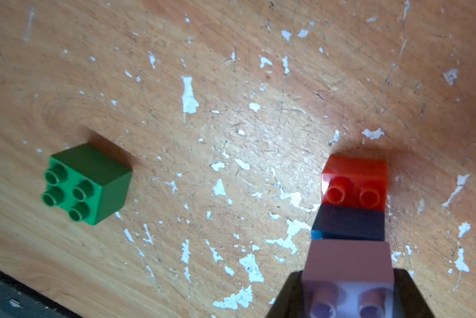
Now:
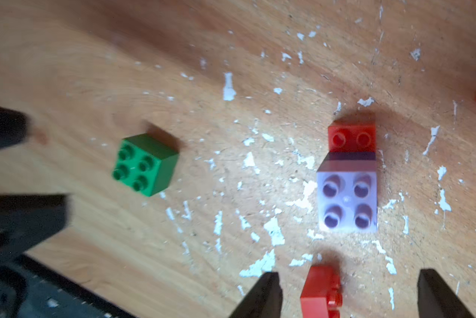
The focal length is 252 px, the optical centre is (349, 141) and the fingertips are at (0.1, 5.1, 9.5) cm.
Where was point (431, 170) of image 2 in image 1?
[451, 225]
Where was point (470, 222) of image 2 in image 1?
out of view
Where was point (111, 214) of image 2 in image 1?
[61, 228]
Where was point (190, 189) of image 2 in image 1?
[149, 212]
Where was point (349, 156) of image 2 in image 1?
[349, 226]
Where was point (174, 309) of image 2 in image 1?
out of view
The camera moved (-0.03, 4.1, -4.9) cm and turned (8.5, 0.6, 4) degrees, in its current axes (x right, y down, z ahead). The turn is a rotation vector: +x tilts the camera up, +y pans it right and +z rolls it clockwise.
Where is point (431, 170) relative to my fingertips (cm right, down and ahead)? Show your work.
Same point in image 1: (451, 225)
Lens distortion: small
With the camera's turn undone = (451, 225) rotated by (-8.5, -0.6, -4) degrees = (461, 261)
Parallax in y = 261 - 170 = 91 px
Pixels from centre = 261 - 141 = 120 px
Depth = (focal length × move down - pixels from centre × move ahead) / parallax = (252 × 4.1 - 120 × (-4.9)) / 91 = (1033.2 - (-588)) / 91 = 1621.2 / 91 = 17.8 cm
Right of the camera = (x - centre x) × depth / focal length = (431 - 349) × 17.8 / 252 = 5.8 cm
Down from the camera = (y - centre y) × depth / focal length = (170 - 141) × 17.8 / 252 = 2.0 cm
From the fingertips = (right, down, depth) - fingertips = (5.8, 2.0, 17.8) - (0.1, 5.1, 9.5) = (5.7, -3.1, 8.3) cm
Is that point where the fingertips would close? no
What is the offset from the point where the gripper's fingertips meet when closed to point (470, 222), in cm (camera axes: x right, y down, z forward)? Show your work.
Same point in image 1: out of view, so can't triangulate
Depth by eye ≈ 18.9 cm
Right of the camera ≈ 9.2 cm
Down from the camera ≈ 5.7 cm
From the fingertips = (right, down, depth) - fingertips = (9.2, 5.7, 18.9) - (0.1, 5.1, 9.5) = (9.1, 0.6, 9.4) cm
Is that point where the fingertips would close? no
